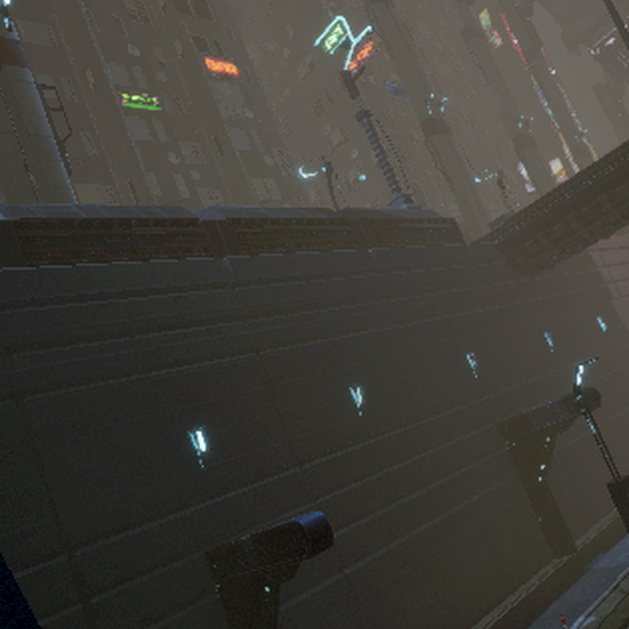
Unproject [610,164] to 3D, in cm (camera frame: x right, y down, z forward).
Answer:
(1100, -547, 2382)

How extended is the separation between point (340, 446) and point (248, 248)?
6382 mm

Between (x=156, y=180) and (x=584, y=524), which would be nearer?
(x=584, y=524)

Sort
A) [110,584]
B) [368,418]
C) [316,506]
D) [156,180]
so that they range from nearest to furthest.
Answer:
[110,584]
[316,506]
[368,418]
[156,180]

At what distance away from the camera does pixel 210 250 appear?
18.0 metres

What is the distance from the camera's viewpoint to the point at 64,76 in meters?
32.0

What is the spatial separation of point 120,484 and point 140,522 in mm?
932

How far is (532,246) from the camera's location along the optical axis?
84.9 feet

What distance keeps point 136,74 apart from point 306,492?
2507 centimetres

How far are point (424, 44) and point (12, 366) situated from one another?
5318cm

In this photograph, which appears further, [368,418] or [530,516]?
[530,516]

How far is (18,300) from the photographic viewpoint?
13.6m

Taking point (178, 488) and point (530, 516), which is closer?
point (178, 488)

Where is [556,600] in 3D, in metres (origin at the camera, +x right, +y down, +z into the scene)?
(6.62, 7.83, 16.54)

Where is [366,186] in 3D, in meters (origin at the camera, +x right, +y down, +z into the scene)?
(3.64, -8.55, 44.54)

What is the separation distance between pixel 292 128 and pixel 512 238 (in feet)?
81.9

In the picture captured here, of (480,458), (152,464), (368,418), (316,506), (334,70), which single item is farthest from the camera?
(334,70)

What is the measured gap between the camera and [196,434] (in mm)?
14657

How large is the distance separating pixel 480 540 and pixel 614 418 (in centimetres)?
1172

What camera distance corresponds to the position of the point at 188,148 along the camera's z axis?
35.0 metres

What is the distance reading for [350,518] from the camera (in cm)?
1619

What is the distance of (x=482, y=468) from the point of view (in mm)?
20274

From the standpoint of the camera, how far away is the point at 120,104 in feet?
101
